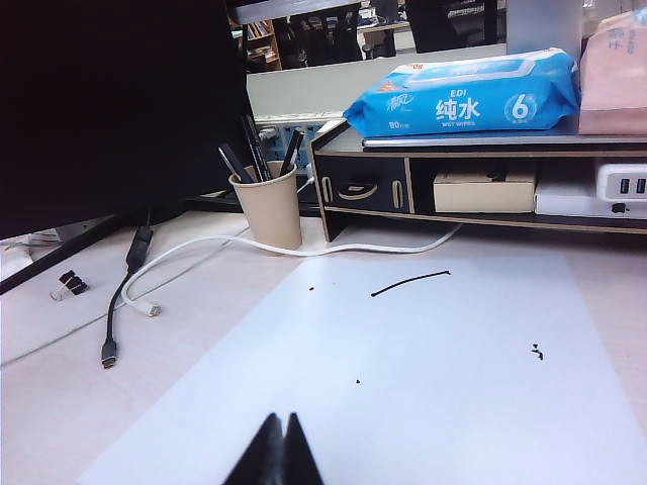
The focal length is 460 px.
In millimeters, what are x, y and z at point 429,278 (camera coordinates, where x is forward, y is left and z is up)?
(435, -94, -35)

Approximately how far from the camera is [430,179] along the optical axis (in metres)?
0.463

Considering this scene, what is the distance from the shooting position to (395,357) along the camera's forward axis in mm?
348

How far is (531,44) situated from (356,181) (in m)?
0.236

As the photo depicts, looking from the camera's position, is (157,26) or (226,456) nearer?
(226,456)

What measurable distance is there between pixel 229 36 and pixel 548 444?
502 mm

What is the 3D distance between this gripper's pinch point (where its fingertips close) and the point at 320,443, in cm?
21.5

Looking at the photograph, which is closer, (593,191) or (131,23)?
(593,191)

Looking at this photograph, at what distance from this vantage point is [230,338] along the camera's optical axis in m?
0.403

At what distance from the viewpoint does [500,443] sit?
0.271 metres

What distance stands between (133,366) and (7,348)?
0.159 meters

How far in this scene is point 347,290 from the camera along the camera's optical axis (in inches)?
17.33

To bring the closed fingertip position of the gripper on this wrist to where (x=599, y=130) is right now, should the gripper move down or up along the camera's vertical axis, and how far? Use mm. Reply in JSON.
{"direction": "up", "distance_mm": 121}

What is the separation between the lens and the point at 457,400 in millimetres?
303

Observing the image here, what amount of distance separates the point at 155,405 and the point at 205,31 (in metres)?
0.403

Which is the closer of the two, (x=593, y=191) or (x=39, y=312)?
(x=593, y=191)

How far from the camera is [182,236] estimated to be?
624 millimetres

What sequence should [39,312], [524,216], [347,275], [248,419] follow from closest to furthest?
[248,419] → [524,216] → [347,275] → [39,312]

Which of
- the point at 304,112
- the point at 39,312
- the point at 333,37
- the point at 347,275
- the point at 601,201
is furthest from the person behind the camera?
the point at 333,37

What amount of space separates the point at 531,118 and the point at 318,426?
29.5 cm

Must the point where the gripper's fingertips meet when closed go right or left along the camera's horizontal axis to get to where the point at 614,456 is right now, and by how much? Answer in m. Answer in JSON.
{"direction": "right", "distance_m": 0.165}

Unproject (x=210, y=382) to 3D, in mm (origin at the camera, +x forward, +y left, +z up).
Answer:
(358, 92, -110)

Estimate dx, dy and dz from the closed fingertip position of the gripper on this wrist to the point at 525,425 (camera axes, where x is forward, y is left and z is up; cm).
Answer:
(18.2, -12.7, -7.4)

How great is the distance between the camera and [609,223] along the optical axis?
0.392m

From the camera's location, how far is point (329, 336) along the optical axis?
1.254 feet

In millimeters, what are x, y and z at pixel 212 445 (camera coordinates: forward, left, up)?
(304, 77, -134)

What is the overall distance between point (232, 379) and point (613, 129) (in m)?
0.347
